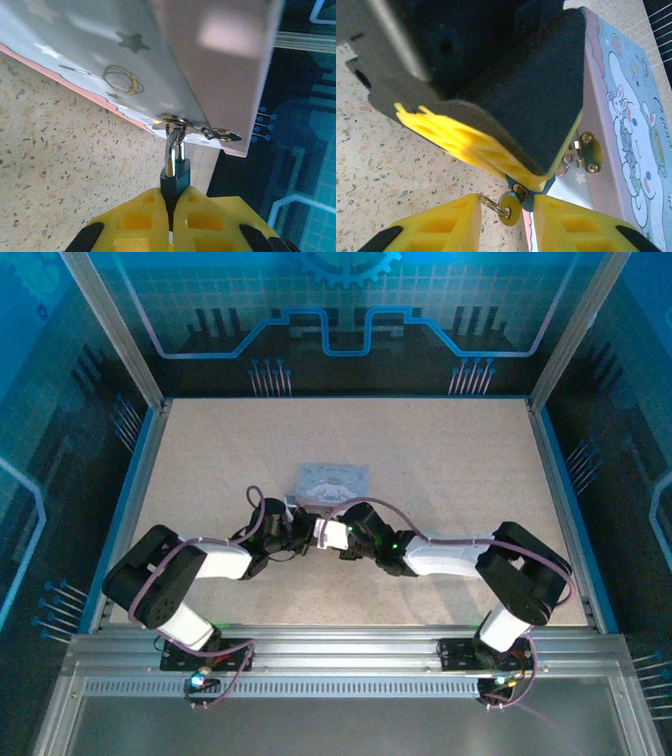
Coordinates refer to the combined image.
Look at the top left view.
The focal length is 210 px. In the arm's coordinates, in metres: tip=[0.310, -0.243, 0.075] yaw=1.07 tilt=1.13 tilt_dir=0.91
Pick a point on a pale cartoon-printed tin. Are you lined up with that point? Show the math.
Pale cartoon-printed tin: pixel (94, 57)
Spot straight below the gripper: (70, 157)
Offset right in the image ~ -0.010 m (measured parallel to the ground, though from here the point appears right of the landing spot)
Offset up in the image ~ 0.065 m
Image right, in the arm's axes = (cos(yaw), sin(yaw)) = (cos(1.07), sin(1.07)) = (0.480, 0.877)
Image up, in the arm's axes = (-sin(yaw), cos(yaw)) = (-0.877, 0.480)
Move = offset right * image right + offset up * image up = -0.010 * (0.480, 0.877) + 0.065 * (-0.877, 0.480) = (-0.062, 0.022) m
New position = tip + move = (0.310, -0.243) + (-0.062, 0.022) = (0.248, -0.221) m
Length of the move = sqrt((-0.062)**2 + 0.022**2) = 0.066 m
Lined up (within 0.02 m)? 0.066 >= 0.02, so no
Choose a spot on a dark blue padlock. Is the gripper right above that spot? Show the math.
Dark blue padlock: pixel (179, 178)
Spot straight below the gripper: (70, 157)
Offset right in the image ~ 0.001 m
Offset up in the image ~ 0.015 m (measured parallel to the ground, though from here the point appears below the landing spot)
Image right, in the arm's axes = (cos(yaw), sin(yaw)) = (cos(1.07), sin(1.07)) = (0.480, 0.877)
Image up, in the arm's axes = (-sin(yaw), cos(yaw)) = (-0.877, 0.480)
Move = offset right * image right + offset up * image up = 0.001 * (0.480, 0.877) + 0.015 * (-0.877, 0.480) = (-0.013, 0.008) m
New position = tip + move = (0.310, -0.243) + (-0.013, 0.008) = (0.297, -0.235) m
Length of the move = sqrt((-0.013)**2 + 0.008**2) = 0.015 m
Lined up (within 0.02 m)? 0.015 < 0.02, so yes
